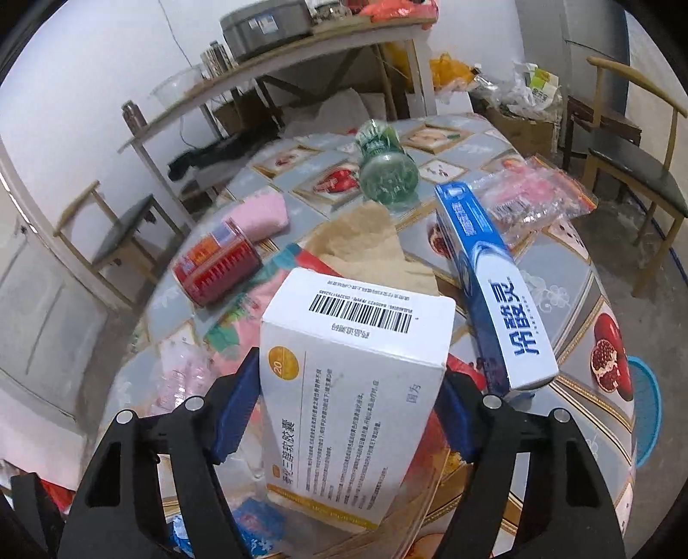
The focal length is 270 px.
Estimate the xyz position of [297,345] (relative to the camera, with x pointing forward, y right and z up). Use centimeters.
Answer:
(9.5, -1.6, -2.3)

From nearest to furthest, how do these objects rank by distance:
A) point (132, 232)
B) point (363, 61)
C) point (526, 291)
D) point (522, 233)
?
point (526, 291) → point (522, 233) → point (132, 232) → point (363, 61)

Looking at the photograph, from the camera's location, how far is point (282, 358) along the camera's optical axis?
98 millimetres

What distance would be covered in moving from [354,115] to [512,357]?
1.265 m

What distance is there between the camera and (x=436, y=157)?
369 mm

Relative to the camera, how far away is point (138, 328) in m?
0.302

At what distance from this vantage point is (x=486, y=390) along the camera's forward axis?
0.153m

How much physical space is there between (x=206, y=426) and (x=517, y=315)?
0.168 m

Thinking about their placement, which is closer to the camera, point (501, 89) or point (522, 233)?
point (522, 233)

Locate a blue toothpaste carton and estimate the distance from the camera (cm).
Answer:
[495, 284], 15.6 cm

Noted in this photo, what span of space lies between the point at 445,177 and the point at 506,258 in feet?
0.683

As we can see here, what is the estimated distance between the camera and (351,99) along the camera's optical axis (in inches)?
40.73

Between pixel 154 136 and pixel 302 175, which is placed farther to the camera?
pixel 154 136

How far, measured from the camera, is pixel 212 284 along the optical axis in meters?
0.257

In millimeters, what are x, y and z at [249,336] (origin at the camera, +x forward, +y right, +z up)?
(224, -82, -47)

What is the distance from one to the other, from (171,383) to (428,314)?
0.274 meters

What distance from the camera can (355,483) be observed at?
0.309ft

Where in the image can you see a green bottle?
(387, 168)

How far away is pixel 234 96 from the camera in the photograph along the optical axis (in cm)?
120.2
